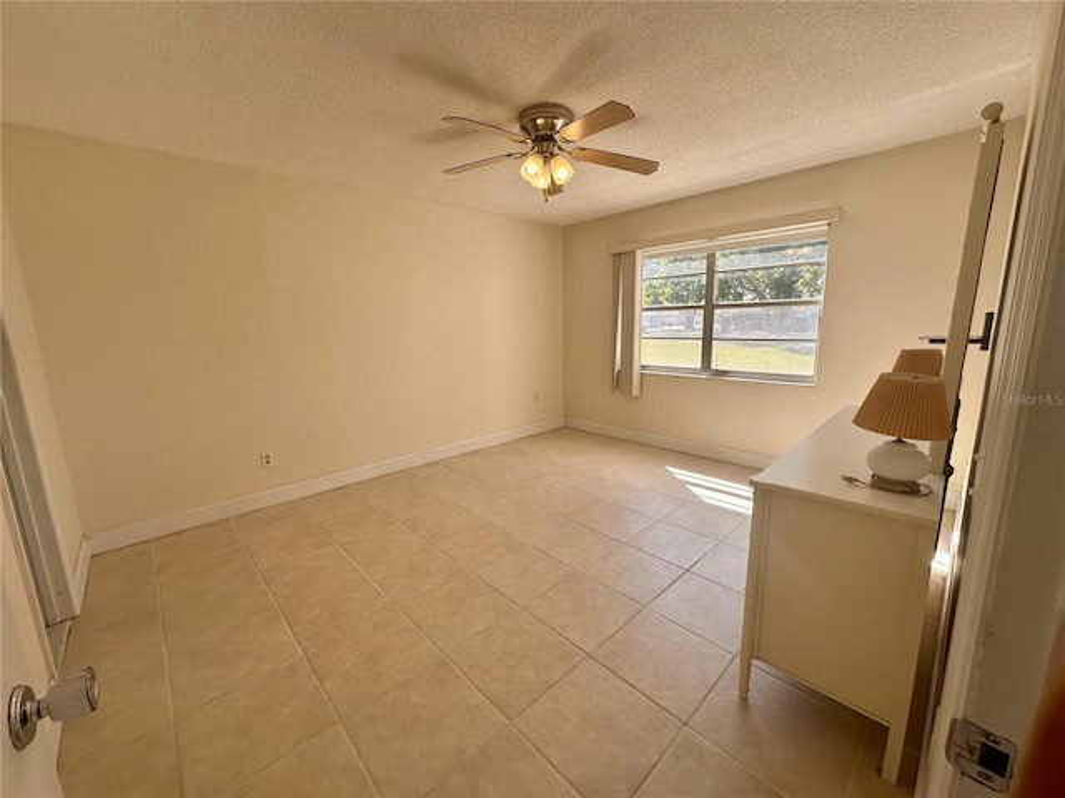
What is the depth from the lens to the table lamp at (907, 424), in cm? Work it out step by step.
Edge pixels: (903, 373), (903, 494)
Physical span across the view ≈ 33.2 cm
Span in pixels = 494 − 373 = 121 px
Focal length ≈ 430 px
Depth = focal length × physical span / span in pixels = 430 × 33.2 / 121 = 118.0 cm
